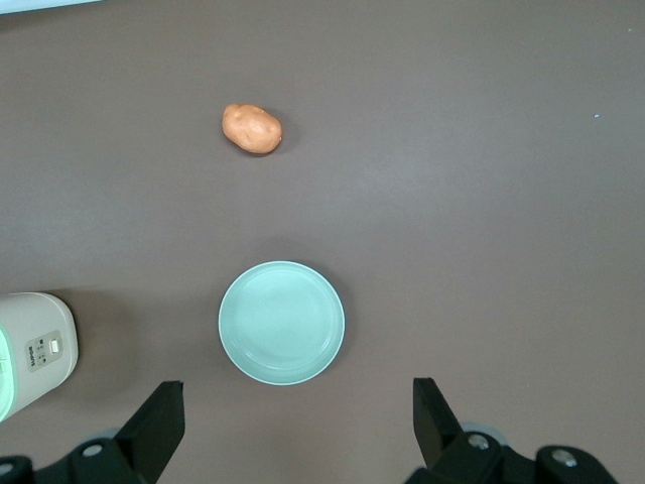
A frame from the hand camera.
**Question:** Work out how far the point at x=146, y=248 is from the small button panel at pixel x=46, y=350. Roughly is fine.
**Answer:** Around 198 mm

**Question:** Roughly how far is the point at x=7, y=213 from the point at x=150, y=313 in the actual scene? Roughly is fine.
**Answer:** Around 286 mm

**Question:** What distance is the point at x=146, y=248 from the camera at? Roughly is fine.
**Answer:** Around 633 mm

